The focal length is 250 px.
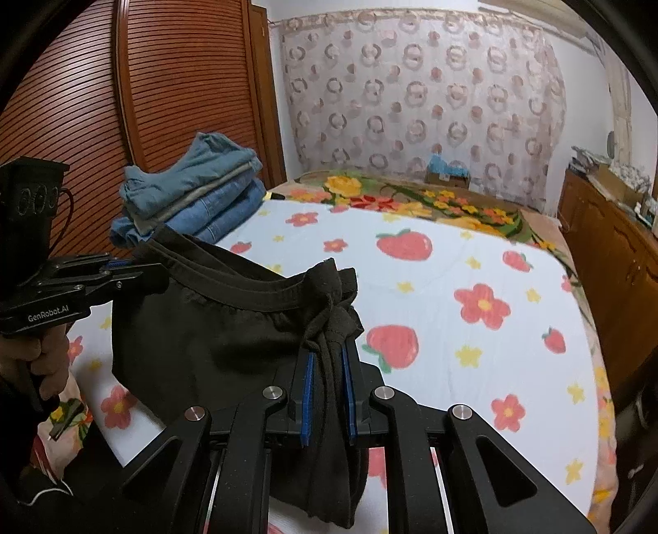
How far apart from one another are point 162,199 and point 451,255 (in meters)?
0.381

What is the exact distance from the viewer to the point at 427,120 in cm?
142.4

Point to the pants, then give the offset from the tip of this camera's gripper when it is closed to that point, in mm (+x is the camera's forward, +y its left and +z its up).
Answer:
(214, 328), offset (19, 72, 7)

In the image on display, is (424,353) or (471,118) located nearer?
(424,353)

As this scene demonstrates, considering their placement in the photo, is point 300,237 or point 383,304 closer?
point 383,304

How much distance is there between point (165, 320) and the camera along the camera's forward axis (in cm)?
14.6

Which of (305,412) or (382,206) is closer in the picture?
(305,412)

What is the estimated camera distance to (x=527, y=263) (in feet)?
0.890

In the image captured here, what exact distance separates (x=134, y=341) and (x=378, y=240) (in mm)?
294

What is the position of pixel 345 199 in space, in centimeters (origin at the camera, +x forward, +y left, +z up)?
(110.1, -7.2, 36.3)

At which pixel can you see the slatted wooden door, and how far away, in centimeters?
[144, 102], 49.5 centimeters

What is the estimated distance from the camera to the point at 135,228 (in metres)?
0.281

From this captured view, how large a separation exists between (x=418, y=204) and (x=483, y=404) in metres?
1.035

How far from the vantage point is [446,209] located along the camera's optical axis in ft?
3.364

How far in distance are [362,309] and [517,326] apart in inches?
6.28

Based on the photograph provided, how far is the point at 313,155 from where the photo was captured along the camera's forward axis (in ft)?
6.414

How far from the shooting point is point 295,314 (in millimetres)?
138

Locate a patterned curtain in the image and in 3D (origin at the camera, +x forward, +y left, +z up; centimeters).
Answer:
(411, 102), at (138.9, -56.3, 121.8)

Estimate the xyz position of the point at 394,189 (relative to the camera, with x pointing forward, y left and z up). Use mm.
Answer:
(1187, -322, 450)

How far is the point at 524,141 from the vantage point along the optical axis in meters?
1.162
